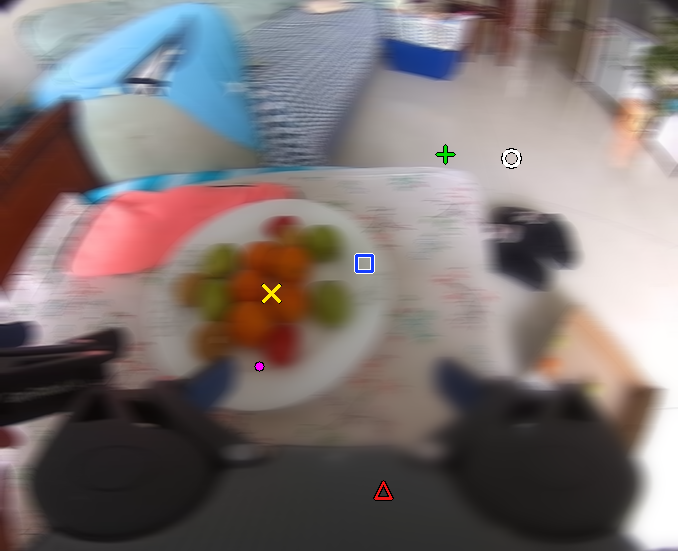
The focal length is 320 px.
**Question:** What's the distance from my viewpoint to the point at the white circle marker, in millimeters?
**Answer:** 893 mm.

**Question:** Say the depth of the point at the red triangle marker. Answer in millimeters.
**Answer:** 46 mm.

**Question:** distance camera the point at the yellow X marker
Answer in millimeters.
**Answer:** 229 mm.

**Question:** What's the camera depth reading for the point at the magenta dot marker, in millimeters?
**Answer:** 219 mm.

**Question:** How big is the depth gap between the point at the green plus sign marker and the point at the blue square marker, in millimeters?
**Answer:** 645 mm.

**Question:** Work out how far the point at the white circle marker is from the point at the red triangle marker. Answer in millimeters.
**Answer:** 1137 mm.

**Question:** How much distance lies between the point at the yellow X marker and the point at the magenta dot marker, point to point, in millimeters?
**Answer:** 54 mm.

